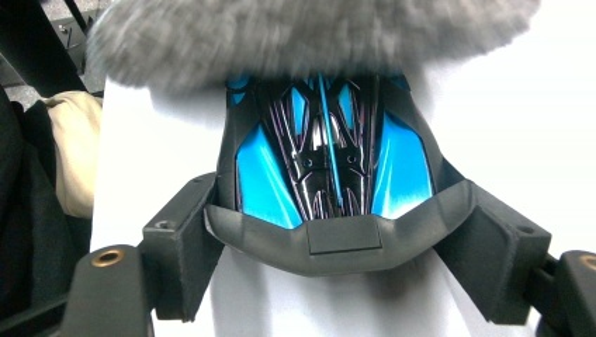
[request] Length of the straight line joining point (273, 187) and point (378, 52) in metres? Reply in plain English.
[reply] Looks like 0.06 m.
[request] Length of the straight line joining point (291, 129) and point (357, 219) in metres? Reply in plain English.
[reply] Looks like 0.03 m.
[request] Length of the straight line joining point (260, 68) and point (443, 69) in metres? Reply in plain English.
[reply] Looks like 0.09 m.
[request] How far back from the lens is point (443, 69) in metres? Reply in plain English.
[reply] Estimated at 0.14 m.
